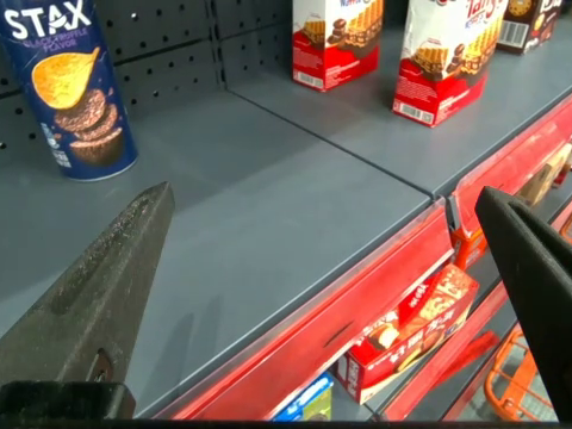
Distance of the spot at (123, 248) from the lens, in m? The spot at (123, 248) sits about 0.092 meters away.
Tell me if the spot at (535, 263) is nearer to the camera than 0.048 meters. no
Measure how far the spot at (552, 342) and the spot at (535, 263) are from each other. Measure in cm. Approximately 1.8 centimeters.
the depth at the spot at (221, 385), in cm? Looks like 21.5 centimeters.
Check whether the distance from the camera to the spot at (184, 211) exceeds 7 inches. yes
